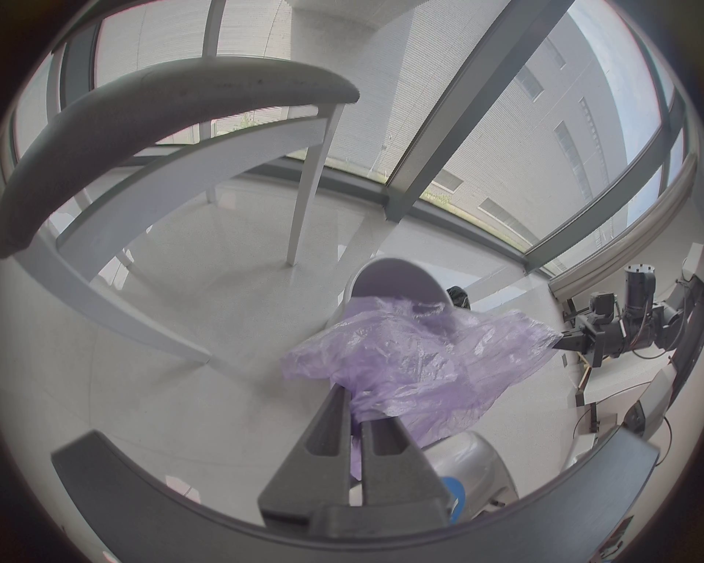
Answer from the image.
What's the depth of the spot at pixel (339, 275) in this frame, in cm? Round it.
56 centimeters.
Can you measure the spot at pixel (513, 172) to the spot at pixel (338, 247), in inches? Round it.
37 inches.
